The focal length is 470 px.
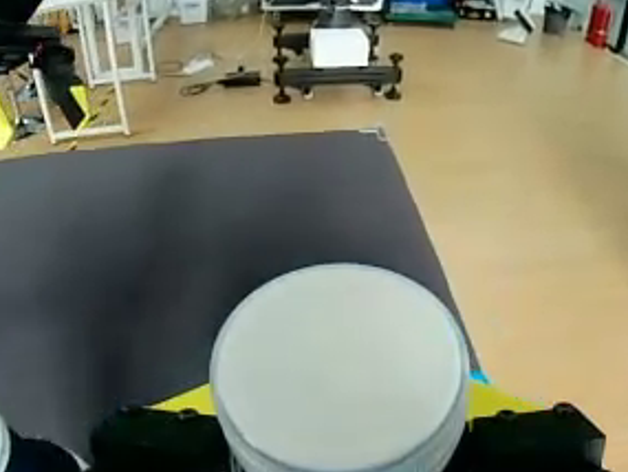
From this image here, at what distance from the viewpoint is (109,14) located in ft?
5.761

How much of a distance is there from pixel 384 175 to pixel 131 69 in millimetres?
2665

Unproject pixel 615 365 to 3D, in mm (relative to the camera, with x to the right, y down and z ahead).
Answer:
(904, 413, 1169)

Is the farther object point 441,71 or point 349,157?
point 441,71

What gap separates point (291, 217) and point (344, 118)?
1.855 m

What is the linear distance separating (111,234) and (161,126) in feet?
6.374

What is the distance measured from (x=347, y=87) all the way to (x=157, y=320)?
92.37 inches

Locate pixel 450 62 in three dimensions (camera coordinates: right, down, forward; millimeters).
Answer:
(888, -1146, 2842)

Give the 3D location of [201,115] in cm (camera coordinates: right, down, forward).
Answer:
(-59.6, -61.7, 233.6)

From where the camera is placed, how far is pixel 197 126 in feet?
7.393

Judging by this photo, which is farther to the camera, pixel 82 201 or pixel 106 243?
pixel 82 201

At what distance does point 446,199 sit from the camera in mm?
1793

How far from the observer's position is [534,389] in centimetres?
115.6

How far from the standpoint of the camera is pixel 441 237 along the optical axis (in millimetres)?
1637

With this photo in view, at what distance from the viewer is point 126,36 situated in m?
2.854

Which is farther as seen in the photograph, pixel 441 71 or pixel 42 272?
pixel 441 71

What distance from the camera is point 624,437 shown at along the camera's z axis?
0.990 meters

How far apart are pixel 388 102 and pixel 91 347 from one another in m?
2.248

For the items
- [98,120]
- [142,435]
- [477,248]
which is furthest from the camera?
[98,120]

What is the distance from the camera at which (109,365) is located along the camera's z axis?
368 mm

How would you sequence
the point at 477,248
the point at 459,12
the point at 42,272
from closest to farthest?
the point at 42,272 < the point at 477,248 < the point at 459,12

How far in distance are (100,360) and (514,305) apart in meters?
1.313

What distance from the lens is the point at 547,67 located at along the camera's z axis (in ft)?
9.410
